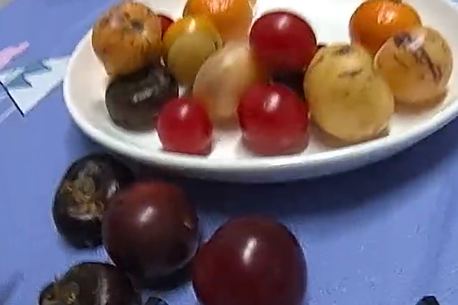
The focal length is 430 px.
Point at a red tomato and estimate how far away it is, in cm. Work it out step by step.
Position in the image: (271, 114)
Endpoints: (238, 119), (308, 119)
Size in pixels = 308 - 238 = 70 px
Actual size ≈ 3.3 cm
Distance from the camera = focal length · actual size / size in pixels = 430 · 3.3 / 70 = 20.3 cm
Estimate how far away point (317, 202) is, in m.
0.194
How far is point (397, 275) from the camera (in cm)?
16.5
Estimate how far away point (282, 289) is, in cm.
13.3
